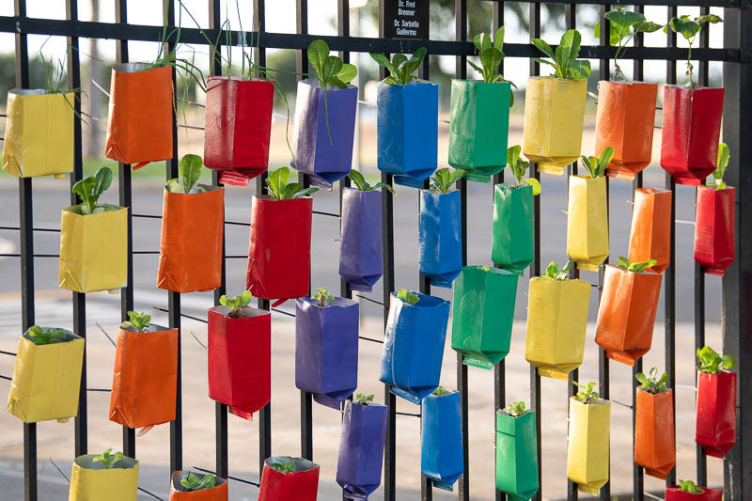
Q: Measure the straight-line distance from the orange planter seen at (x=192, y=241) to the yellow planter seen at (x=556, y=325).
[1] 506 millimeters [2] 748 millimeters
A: 2
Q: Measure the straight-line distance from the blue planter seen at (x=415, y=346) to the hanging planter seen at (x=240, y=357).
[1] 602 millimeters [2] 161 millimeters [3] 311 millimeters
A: 3
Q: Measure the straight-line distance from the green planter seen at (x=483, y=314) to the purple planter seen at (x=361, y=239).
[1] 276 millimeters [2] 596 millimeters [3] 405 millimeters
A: 1
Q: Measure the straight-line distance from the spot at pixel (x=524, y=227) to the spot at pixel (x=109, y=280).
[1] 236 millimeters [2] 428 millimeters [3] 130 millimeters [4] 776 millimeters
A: 4
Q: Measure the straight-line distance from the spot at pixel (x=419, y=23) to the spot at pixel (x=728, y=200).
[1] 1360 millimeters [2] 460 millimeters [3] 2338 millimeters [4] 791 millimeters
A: 4
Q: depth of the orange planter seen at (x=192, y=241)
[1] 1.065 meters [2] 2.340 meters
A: 2
